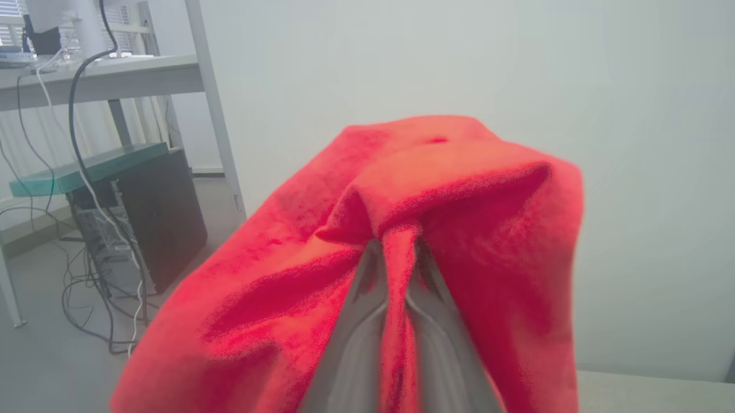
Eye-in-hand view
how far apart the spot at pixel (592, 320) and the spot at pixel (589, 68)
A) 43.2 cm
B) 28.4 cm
A
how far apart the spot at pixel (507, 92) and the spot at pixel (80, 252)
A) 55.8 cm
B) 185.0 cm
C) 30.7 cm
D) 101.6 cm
B
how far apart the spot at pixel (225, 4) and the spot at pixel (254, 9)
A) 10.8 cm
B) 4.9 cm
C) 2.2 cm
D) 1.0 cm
B
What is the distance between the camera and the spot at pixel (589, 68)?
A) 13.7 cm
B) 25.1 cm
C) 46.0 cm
C
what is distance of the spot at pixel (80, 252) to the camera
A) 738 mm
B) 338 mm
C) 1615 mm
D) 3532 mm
C
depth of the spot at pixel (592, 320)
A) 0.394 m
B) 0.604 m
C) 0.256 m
B
